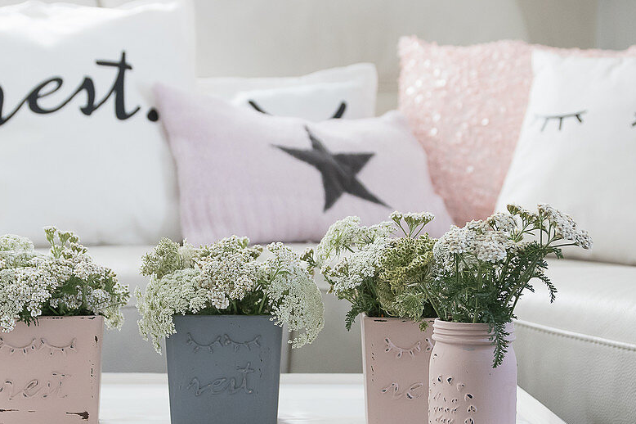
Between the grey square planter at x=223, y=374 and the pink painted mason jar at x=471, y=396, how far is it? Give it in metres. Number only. 0.32
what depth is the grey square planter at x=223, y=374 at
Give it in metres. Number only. 1.64
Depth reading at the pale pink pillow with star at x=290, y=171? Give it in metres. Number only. 2.65
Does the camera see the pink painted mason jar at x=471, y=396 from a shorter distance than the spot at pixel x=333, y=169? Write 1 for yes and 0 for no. 1
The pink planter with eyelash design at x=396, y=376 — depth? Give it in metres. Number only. 1.65
